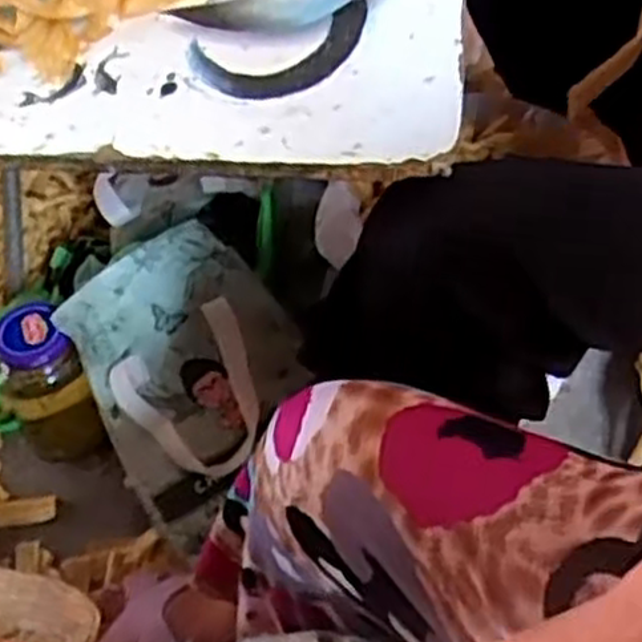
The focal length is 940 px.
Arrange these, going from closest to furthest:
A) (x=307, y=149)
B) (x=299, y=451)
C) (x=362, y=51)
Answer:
(x=299, y=451)
(x=307, y=149)
(x=362, y=51)

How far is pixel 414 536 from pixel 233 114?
280 millimetres

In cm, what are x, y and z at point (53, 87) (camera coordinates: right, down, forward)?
(-17.7, -15.5, 61.2)

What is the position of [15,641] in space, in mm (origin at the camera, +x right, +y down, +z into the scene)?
(-141, 147, 455)

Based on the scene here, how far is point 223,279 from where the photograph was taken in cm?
86.6

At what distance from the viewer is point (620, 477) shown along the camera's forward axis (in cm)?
47.5

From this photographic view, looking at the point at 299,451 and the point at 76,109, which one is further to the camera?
the point at 76,109

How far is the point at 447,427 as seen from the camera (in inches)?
19.21

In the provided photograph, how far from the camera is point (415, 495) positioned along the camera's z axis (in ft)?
1.536

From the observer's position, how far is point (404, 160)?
54.5cm

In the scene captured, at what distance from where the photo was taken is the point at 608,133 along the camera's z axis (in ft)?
2.932

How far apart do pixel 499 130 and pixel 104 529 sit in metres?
0.556

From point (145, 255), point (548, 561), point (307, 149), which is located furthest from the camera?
point (145, 255)

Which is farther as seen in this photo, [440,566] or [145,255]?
[145,255]

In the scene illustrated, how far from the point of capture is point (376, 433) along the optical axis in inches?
18.88

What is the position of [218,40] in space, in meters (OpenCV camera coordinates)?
(-0.071, -0.194, 0.636)

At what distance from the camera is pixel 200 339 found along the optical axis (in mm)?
842

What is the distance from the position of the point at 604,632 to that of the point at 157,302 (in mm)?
588

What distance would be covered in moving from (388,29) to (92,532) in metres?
0.593

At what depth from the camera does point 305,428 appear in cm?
50.4

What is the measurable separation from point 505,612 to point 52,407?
62.5cm

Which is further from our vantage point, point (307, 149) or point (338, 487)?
point (307, 149)

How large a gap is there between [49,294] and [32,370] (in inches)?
4.94
